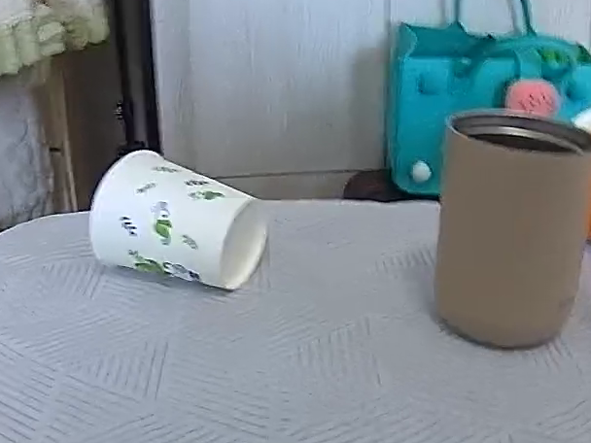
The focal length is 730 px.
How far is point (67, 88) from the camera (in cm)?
115.2
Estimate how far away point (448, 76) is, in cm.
85.8
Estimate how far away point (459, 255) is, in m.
0.340
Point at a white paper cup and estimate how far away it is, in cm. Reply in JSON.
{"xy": [178, 220], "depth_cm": 37.7}
